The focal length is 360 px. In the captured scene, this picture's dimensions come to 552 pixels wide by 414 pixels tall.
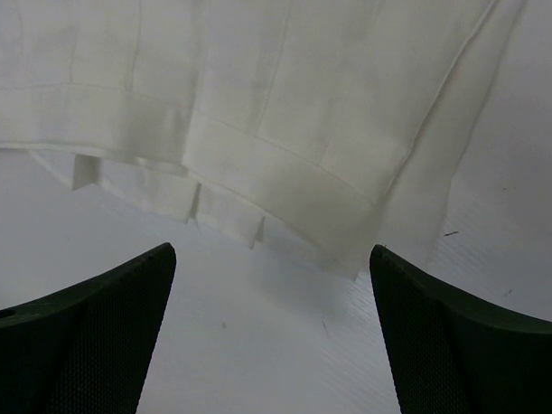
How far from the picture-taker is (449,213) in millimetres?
187

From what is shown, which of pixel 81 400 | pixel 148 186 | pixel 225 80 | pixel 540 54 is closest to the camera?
pixel 81 400

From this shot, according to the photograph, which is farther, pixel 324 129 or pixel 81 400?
pixel 324 129

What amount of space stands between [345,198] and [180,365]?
18.7cm

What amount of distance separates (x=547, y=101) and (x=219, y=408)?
0.962 feet

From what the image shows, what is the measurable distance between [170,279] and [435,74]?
0.153m

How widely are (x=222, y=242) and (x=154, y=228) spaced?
0.160 feet

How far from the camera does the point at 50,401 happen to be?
0.073m

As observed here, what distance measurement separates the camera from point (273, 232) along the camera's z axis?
218mm

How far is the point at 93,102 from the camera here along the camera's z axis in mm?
201

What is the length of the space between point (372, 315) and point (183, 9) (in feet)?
0.676

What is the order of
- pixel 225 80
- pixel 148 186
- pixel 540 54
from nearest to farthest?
pixel 540 54, pixel 225 80, pixel 148 186

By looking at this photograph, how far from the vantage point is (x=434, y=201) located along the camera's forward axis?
0.612 feet

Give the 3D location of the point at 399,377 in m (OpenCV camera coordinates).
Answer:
(0.038, 0.053, 0.108)

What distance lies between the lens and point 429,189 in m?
0.185

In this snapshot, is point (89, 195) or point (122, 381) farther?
point (89, 195)

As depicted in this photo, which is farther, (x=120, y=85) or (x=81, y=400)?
(x=120, y=85)

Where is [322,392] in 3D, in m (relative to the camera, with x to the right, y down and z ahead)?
(0.032, 0.131, 0.247)

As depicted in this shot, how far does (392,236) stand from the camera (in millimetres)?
199

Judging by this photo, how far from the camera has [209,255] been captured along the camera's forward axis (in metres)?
0.235

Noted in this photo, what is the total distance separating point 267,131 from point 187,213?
7.6cm

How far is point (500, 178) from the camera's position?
17.4 cm

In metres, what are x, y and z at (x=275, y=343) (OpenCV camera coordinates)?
(-0.001, 0.094, 0.244)
